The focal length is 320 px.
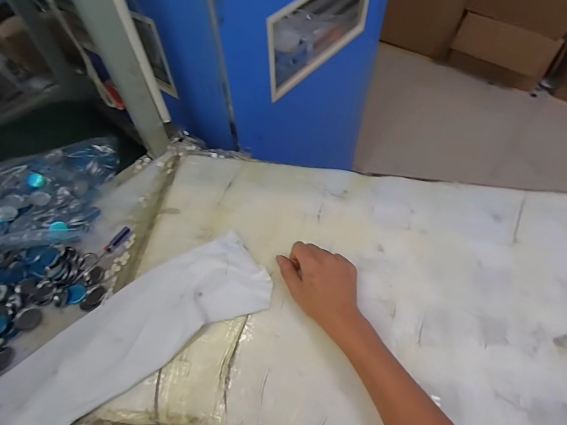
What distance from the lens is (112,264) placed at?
52.1 centimetres

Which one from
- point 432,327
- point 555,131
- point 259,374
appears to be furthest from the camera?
point 555,131

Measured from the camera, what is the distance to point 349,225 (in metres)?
0.561

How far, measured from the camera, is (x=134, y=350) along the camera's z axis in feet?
1.392

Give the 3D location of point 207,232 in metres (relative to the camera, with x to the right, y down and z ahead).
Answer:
(-0.132, 0.035, 0.546)

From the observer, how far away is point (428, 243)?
21.57 inches

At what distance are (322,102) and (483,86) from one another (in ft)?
6.805

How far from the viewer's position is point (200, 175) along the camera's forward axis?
60.5cm

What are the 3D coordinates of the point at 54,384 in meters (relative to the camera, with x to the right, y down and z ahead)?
(-0.307, 0.231, 0.410)

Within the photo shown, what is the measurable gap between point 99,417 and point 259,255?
0.971ft

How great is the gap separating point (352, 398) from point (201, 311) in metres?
0.227

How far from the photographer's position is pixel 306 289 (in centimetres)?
45.0

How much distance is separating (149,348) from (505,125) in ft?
9.154

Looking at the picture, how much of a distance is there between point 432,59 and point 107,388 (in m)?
2.830

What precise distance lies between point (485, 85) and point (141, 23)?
253.9cm

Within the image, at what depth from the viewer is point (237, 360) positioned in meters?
0.429

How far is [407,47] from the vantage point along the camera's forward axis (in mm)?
2543

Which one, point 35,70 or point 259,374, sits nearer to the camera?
point 259,374

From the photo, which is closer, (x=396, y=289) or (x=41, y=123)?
(x=396, y=289)

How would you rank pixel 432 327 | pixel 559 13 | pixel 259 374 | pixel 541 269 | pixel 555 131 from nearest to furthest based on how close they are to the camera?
pixel 259 374
pixel 432 327
pixel 541 269
pixel 559 13
pixel 555 131

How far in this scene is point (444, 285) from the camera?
0.509m

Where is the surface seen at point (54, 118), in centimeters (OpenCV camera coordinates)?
(-76.0, -31.2, 101.2)

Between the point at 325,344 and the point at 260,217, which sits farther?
the point at 260,217
